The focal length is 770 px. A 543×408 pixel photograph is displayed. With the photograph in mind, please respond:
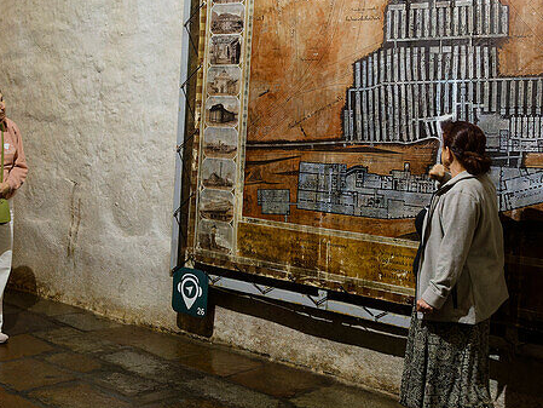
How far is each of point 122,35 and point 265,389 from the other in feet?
8.01

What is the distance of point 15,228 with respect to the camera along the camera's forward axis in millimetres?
5802

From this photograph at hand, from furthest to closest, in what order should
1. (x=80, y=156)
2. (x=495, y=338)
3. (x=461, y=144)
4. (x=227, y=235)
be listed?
1. (x=80, y=156)
2. (x=227, y=235)
3. (x=495, y=338)
4. (x=461, y=144)

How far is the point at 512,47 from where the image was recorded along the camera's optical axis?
11.8 feet

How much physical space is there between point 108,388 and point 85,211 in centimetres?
174

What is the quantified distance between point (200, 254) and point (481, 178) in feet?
6.36

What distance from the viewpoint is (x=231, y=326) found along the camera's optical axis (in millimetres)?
4697

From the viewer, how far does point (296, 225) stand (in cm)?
422

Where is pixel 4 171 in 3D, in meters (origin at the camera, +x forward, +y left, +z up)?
(4.33, 1.57, 0.18)

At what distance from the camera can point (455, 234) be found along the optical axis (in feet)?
9.92

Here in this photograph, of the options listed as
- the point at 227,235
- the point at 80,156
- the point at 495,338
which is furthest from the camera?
the point at 80,156

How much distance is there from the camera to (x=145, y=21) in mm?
4878

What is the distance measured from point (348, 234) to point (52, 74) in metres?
2.67

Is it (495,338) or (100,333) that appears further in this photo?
(100,333)

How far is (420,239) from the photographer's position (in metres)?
3.58

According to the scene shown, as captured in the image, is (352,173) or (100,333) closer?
(352,173)

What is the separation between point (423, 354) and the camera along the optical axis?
3227 millimetres

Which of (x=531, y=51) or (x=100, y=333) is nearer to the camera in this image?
(x=531, y=51)

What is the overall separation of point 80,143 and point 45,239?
2.73ft

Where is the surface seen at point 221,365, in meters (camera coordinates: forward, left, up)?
(4.42, 0.29, -0.89)

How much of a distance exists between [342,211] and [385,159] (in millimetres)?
350

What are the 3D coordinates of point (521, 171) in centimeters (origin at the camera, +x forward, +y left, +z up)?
(360, -107, 16)

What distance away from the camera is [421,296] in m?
3.10
